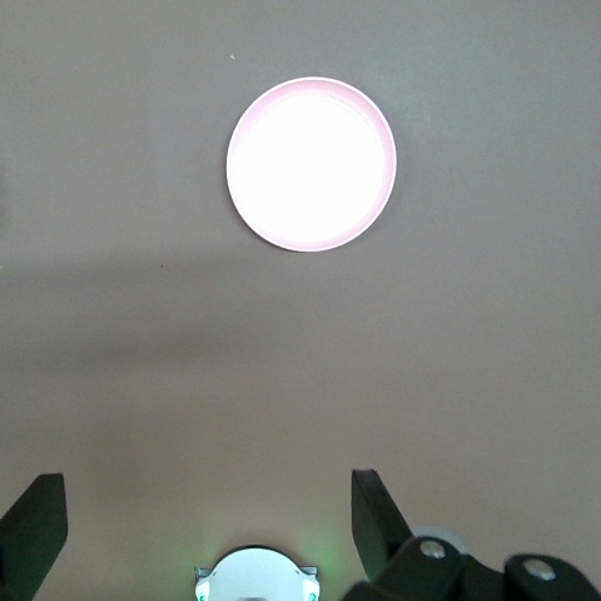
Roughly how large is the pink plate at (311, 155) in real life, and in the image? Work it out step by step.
Real size ≈ 19.7 cm
Opposite edges: (311, 78), (311, 251)
Size in pixels = 251 - 78 = 173 px
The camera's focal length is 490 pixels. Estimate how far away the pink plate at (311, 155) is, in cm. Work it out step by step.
Depth = focal length * real size / size in pixels = 490 * 19.7 / 173 = 55.8 cm
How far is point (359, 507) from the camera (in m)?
0.139
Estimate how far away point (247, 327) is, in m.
0.636
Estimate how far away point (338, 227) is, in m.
0.586
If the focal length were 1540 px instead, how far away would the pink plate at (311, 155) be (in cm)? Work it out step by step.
Depth = focal length * real size / size in pixels = 1540 * 19.7 / 173 = 175.4 cm
